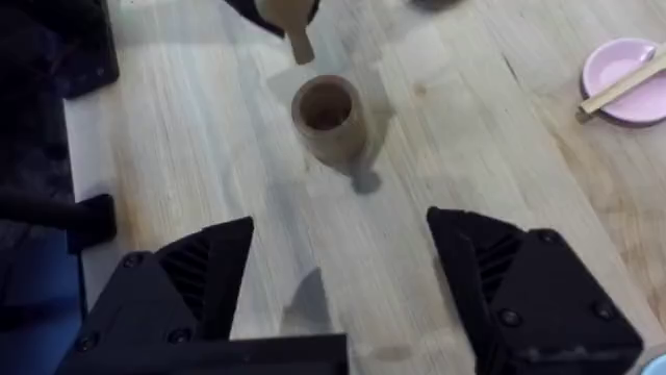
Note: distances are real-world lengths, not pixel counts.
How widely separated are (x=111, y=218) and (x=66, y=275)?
0.072m

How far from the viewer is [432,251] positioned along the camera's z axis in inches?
12.58

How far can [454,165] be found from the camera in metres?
0.338

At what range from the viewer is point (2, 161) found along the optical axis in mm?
1403

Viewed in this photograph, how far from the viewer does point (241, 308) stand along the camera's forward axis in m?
0.331

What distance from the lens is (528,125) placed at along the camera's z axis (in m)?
0.337

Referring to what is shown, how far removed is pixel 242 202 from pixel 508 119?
255 mm

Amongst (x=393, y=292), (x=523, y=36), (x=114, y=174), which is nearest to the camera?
(x=393, y=292)

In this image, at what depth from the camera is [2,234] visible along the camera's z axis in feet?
4.484

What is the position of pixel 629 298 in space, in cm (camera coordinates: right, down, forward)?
(22.1, 8.8, 28.7)

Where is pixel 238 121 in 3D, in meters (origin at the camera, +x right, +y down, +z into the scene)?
(-0.100, -0.061, 0.385)

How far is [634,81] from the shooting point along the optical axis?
1.040 ft

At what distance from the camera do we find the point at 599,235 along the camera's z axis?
303mm

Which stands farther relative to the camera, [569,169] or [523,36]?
[523,36]

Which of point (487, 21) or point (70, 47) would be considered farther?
point (70, 47)

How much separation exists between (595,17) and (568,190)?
0.570 feet

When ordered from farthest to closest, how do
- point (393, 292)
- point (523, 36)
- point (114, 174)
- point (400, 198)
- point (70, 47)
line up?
point (70, 47) > point (114, 174) > point (523, 36) > point (400, 198) > point (393, 292)

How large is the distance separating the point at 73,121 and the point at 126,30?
0.121m

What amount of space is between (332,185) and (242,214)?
8.8 cm

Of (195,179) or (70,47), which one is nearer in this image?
(195,179)

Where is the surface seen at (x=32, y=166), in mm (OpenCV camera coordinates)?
(-1102, -57, 1373)

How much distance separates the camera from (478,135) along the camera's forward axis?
34.2 centimetres

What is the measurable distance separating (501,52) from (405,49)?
0.090m
